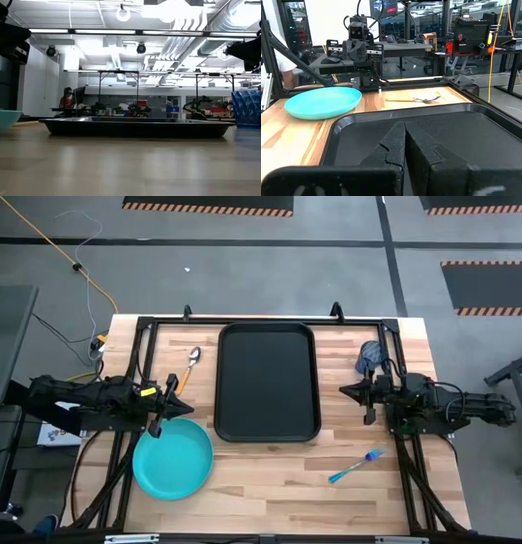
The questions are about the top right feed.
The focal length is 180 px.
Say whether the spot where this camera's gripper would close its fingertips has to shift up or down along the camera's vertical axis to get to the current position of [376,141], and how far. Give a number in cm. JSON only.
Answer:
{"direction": "down", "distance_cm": 8.3}

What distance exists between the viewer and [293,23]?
3.104m

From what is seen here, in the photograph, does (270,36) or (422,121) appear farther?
(270,36)

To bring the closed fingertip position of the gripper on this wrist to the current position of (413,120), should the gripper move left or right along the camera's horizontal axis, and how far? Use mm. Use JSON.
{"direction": "right", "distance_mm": 54}

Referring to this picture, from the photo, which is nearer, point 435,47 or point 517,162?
point 517,162

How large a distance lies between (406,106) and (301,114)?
33.0 cm

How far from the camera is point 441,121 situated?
494mm

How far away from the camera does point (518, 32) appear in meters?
4.239

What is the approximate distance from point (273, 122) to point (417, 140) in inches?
22.48

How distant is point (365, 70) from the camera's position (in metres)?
0.737

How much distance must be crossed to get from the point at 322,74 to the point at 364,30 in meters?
0.658

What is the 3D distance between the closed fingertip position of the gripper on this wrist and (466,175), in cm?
7.2

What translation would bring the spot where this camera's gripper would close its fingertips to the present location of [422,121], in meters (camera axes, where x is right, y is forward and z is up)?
(0.077, 0.384, -0.047)

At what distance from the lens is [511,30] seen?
125.14 inches

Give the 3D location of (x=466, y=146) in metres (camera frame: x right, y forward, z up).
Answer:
(0.164, 0.386, -0.105)

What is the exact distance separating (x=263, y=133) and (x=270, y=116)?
10.9 cm

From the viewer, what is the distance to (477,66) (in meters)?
3.647

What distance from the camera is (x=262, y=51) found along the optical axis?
2.076 ft

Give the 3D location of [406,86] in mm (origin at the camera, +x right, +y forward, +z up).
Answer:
(63, 781, 52)

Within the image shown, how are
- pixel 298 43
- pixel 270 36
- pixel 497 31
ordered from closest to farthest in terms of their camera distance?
pixel 270 36 → pixel 497 31 → pixel 298 43

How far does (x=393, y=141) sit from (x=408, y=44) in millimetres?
1288

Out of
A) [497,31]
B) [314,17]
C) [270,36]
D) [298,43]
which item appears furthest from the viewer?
[298,43]

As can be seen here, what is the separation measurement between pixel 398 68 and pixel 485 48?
2.010m

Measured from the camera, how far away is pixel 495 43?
98.79 inches

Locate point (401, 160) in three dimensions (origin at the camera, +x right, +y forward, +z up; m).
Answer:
(0.003, 0.061, -0.021)

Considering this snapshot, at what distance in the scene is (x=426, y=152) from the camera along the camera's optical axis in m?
0.066
